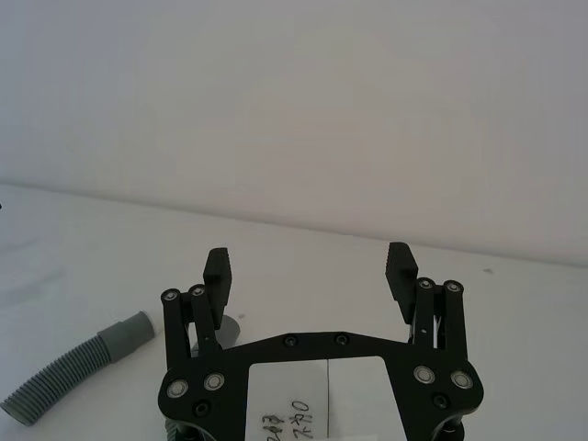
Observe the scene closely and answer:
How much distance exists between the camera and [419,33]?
376 mm

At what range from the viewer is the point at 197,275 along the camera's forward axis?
0.413m

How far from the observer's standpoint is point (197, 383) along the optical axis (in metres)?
0.107

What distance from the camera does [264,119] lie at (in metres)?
0.456

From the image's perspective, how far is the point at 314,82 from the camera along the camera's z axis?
419 mm

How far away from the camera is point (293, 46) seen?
0.404 meters

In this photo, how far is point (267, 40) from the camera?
15.99 inches

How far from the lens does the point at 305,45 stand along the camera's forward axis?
401 mm
